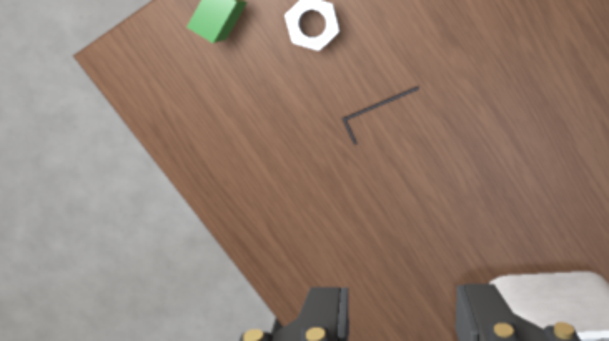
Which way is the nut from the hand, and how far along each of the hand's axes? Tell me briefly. Looks like 65 mm left, 53 mm up and 288 mm forward.
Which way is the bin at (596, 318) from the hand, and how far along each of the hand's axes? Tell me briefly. Looks like 176 mm right, 175 mm down and 219 mm forward.
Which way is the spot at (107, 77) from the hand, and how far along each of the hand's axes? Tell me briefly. Looks like 234 mm left, 10 mm up and 308 mm forward.
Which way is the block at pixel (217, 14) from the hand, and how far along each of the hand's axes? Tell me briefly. Looks like 126 mm left, 66 mm up and 274 mm forward.
